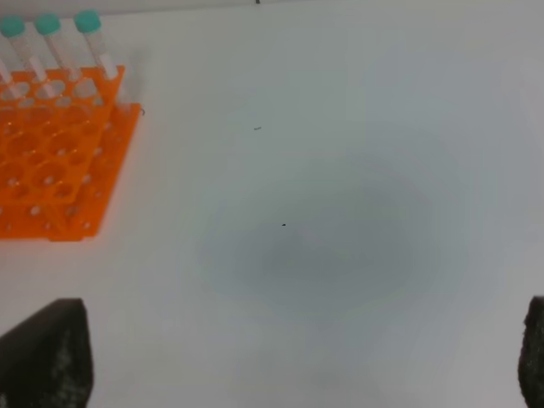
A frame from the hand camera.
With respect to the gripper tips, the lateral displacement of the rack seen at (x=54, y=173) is 0.194 metres left.
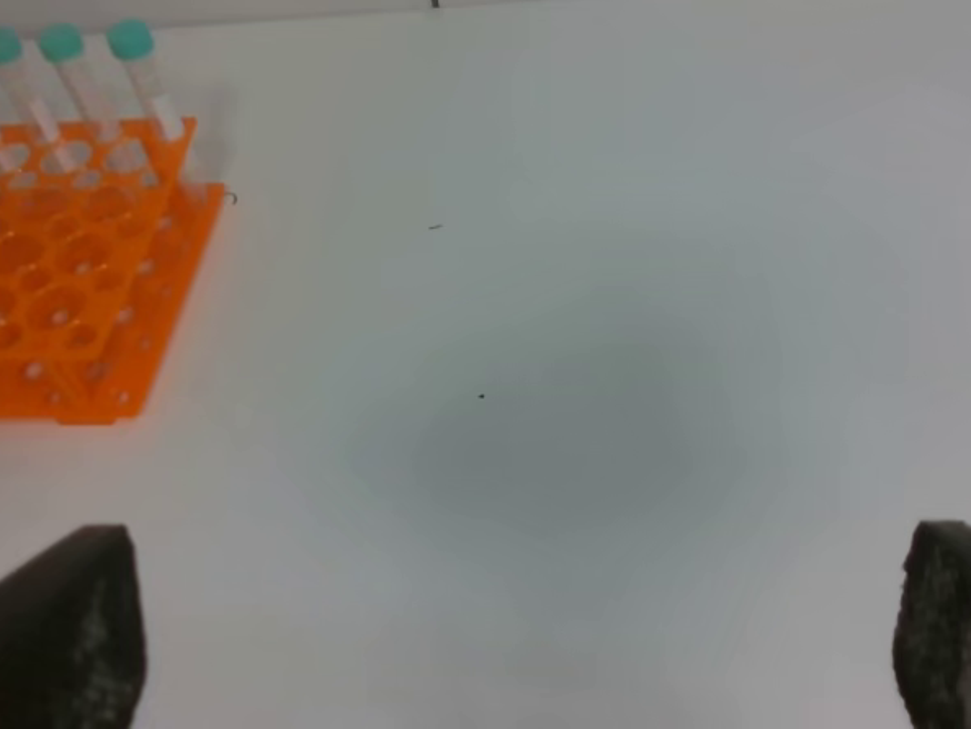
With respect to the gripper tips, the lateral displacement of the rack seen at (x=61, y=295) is 0.203 metres left.
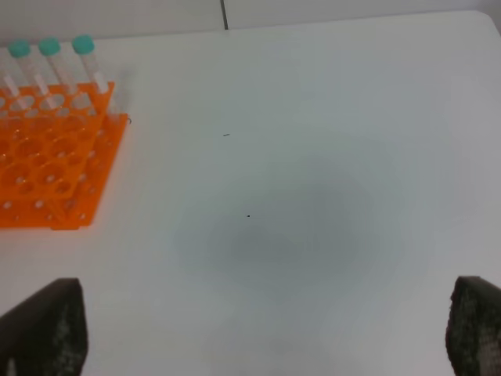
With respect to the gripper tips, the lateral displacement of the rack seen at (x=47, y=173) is 0.202 metres left.
